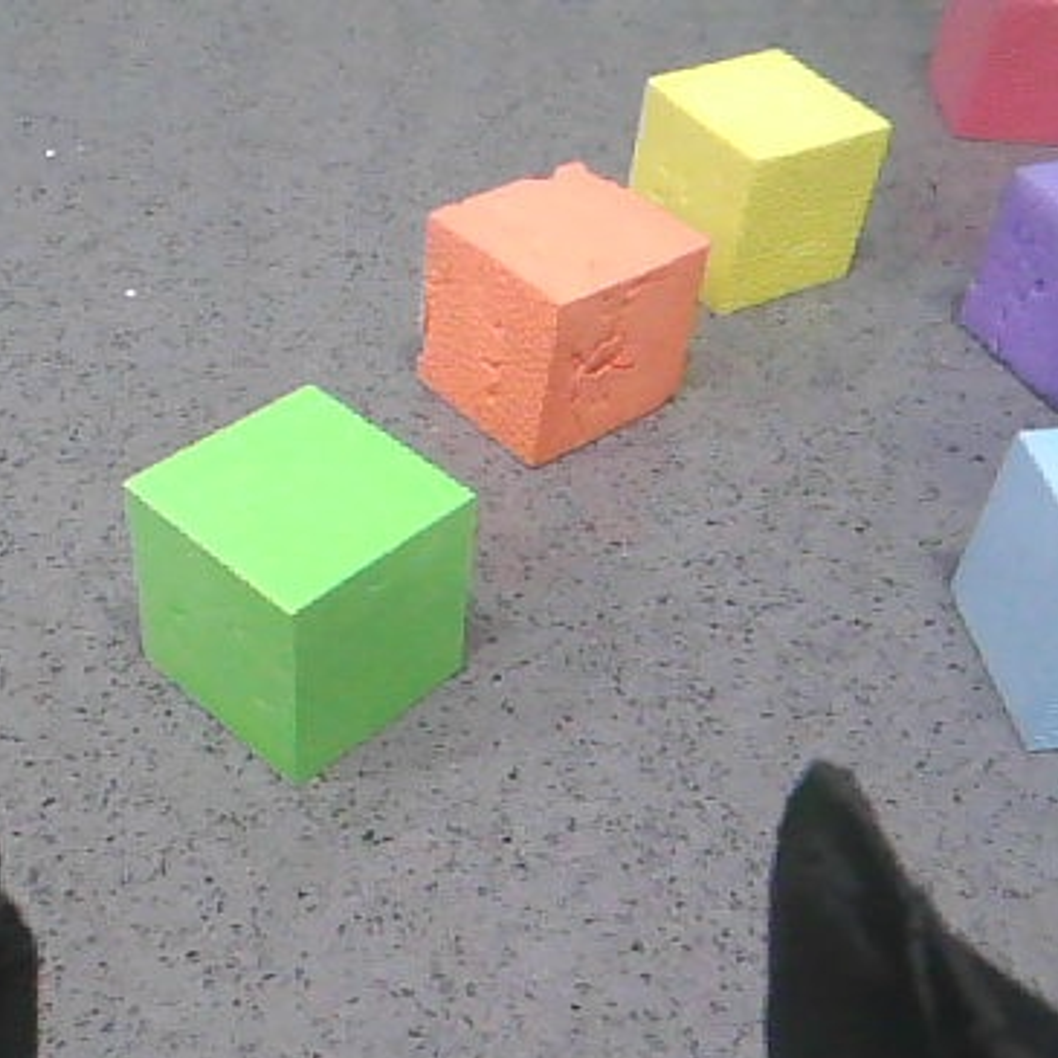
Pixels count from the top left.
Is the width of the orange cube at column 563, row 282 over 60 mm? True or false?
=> True
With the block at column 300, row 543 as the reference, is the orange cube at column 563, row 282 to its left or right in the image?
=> Right
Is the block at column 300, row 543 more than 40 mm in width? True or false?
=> True
